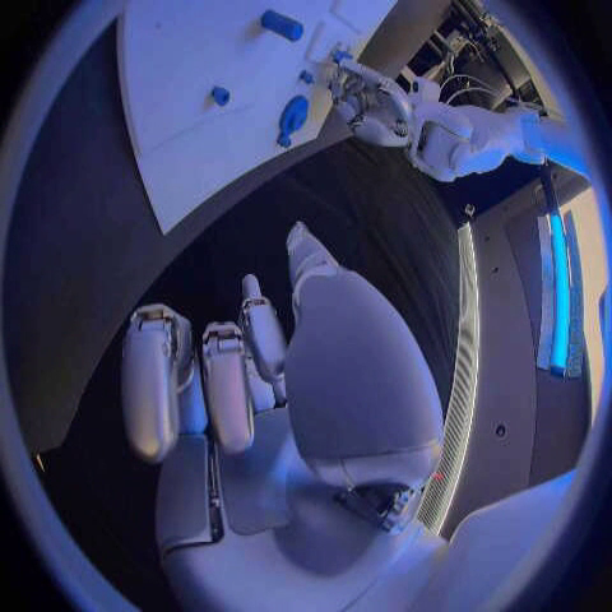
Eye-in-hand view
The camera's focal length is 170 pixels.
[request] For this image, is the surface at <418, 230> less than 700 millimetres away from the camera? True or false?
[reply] false
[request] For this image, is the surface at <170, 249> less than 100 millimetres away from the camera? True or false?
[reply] false
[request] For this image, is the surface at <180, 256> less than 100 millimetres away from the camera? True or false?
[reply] false
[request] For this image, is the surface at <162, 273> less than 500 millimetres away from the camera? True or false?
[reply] true
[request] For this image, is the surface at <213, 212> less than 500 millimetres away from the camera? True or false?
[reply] true
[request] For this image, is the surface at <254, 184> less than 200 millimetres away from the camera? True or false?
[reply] false
